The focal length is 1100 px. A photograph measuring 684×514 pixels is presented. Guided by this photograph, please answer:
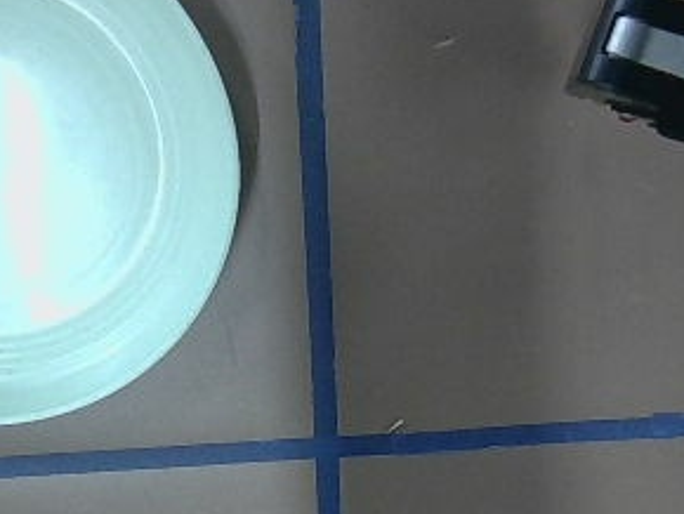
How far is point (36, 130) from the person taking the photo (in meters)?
0.41

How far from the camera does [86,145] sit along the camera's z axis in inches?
16.19

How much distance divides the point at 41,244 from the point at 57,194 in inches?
0.81

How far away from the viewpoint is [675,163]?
17.01 inches

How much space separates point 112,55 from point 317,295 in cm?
12.1

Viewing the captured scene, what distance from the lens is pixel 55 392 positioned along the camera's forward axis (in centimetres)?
42.2

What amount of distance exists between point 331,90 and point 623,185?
0.12m

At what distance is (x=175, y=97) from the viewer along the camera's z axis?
40.1 cm

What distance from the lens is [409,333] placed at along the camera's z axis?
0.45m

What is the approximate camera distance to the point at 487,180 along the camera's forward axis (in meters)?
0.43

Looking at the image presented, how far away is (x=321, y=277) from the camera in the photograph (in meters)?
0.44

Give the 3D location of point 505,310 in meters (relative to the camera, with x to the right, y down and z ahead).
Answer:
(0.066, 0.021, 0.446)

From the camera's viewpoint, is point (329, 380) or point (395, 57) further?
point (329, 380)

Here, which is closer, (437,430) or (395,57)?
(395,57)

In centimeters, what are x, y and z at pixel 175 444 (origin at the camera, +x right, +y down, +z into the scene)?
(-6.9, 7.8, 45.4)

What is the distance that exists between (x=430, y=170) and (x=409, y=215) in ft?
0.06

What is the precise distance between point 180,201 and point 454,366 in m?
0.13

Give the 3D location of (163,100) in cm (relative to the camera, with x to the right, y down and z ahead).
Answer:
(-6.5, -5.7, 40.3)

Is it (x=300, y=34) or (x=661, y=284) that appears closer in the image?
(x=300, y=34)

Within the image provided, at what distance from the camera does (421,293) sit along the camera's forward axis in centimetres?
44.2

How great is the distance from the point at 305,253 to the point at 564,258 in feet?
0.34
